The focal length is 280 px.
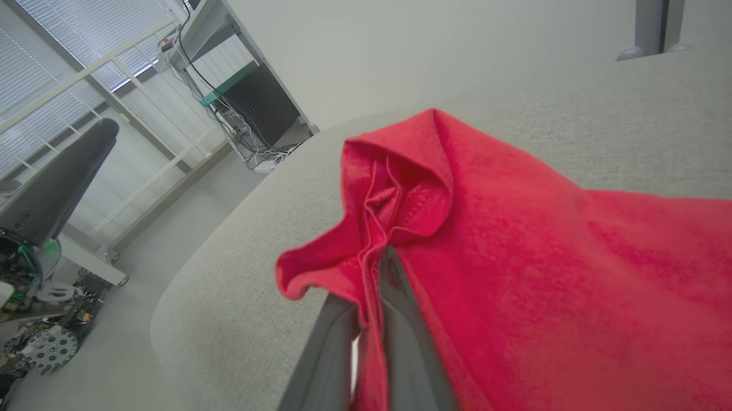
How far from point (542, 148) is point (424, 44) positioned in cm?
58.2

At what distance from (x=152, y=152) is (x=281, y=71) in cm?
172.7

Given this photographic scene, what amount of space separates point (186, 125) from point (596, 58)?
99.06 inches

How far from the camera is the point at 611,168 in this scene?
175 millimetres

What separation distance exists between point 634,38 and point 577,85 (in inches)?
14.04

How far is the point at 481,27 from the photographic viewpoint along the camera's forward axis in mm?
572

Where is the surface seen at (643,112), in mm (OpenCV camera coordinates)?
(205, -84, 195)

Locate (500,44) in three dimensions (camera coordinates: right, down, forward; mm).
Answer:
(287, -384, 577)

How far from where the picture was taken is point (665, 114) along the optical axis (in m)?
0.18

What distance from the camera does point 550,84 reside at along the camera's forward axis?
0.30 m

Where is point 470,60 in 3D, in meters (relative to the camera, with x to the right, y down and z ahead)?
(0.245, -0.383, 0.636)

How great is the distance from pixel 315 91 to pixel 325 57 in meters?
0.14

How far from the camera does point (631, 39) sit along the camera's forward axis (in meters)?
0.45

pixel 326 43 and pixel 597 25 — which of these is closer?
pixel 597 25

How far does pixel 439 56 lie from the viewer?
66.7 centimetres

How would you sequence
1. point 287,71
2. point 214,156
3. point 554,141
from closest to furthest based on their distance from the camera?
point 554,141, point 287,71, point 214,156

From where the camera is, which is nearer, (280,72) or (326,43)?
(326,43)

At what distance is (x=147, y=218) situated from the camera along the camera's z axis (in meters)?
2.19

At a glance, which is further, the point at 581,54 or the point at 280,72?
the point at 280,72

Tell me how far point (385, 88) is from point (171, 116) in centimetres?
202.9

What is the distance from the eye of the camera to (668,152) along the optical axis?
0.16 m

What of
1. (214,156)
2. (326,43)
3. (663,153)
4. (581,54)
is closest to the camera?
(663,153)

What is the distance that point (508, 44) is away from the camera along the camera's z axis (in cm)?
56.7
